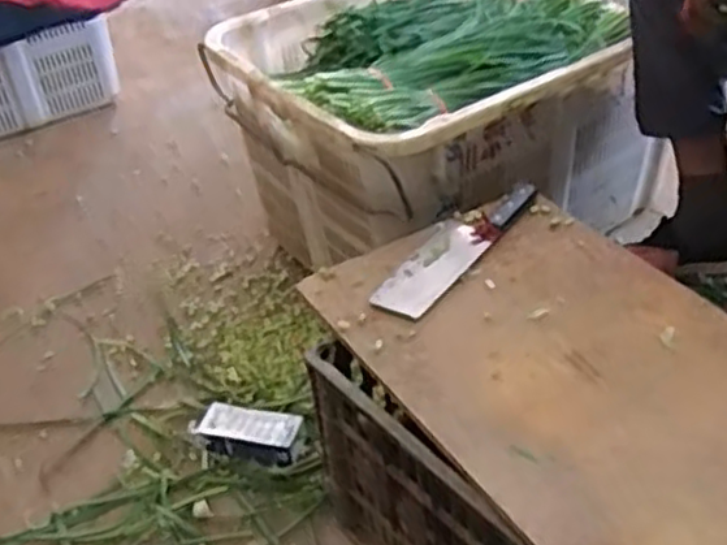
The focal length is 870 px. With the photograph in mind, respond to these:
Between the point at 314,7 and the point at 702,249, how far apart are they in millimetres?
728

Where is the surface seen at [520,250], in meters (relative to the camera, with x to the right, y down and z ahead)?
(0.179, -0.024, 0.978)

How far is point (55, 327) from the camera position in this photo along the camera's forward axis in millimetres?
1401

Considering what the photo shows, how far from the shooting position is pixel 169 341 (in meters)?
1.35

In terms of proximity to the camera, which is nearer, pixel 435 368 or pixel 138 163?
pixel 435 368

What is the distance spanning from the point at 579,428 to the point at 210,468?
1.815 feet

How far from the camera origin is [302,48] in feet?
4.75

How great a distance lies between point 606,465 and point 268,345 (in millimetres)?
703

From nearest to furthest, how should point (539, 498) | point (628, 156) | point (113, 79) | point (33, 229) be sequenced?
point (539, 498), point (628, 156), point (33, 229), point (113, 79)

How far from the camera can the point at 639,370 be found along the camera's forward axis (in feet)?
2.65

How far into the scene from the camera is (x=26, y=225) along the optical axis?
5.319 ft

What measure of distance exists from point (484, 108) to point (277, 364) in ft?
1.56

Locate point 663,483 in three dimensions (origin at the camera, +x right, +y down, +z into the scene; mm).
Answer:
(251, 175, 694)

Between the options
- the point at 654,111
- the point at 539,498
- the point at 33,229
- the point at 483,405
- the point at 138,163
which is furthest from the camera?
the point at 138,163

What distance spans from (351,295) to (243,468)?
1.063 ft

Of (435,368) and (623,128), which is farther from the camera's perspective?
(623,128)

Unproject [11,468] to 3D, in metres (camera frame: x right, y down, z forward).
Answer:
(-0.466, 0.262, 1.165)

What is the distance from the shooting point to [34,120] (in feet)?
6.38

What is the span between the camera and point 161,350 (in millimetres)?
1339

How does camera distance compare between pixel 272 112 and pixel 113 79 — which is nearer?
pixel 272 112

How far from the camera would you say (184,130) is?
201.3 cm

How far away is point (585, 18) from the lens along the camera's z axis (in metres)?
1.44

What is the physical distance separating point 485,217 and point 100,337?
2.211 ft
